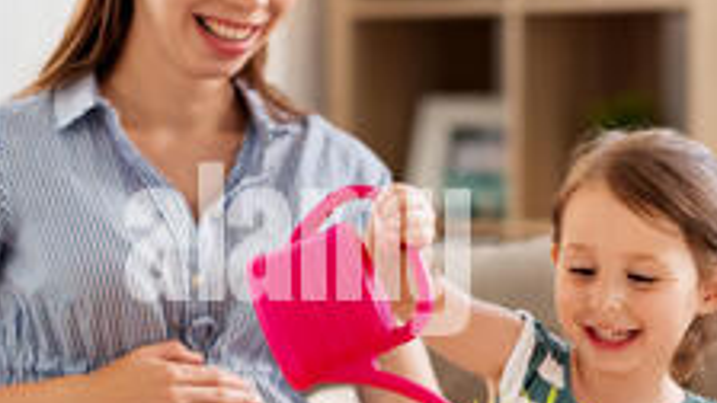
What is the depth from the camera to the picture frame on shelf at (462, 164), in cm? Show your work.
Edge pixels: (473, 94), (474, 218)
Physical span across the view ≈ 24.1 cm
Span in pixels = √((474 - 473)² + (218 - 94)²) = 124 px
Focal length ≈ 2010 px
Distance from the camera = focal length × physical span / span in pixels = 2010 × 24.1 / 124 = 390.7 cm
